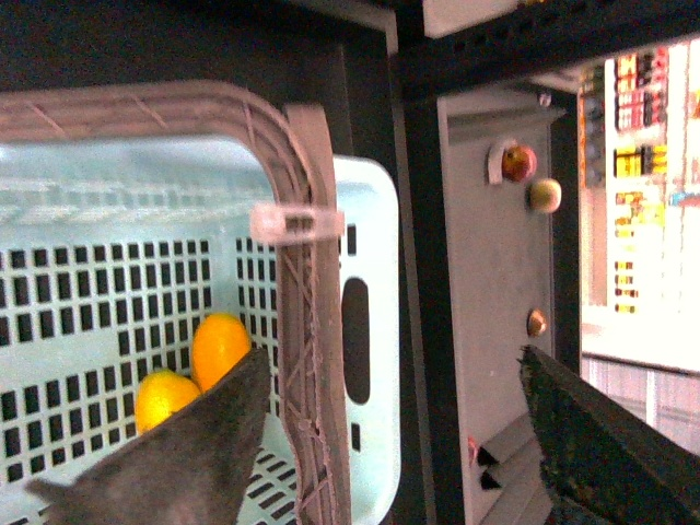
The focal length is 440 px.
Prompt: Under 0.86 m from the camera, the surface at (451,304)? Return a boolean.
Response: True

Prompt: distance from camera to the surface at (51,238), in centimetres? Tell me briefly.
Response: The camera is separated from the surface at (51,238) by 32.7 cm.

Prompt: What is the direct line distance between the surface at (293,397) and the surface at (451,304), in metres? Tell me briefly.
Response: The estimated distance from the surface at (451,304) to the surface at (293,397) is 0.571 m.

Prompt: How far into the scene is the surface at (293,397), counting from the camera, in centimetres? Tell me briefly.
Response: Looking through the camera, the surface at (293,397) is about 13.1 cm away.

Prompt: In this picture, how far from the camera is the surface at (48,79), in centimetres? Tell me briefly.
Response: The surface at (48,79) lies at roughly 32.1 cm from the camera.

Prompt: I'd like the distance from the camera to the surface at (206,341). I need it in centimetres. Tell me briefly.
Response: From the lens, the surface at (206,341) is about 39.6 cm away.

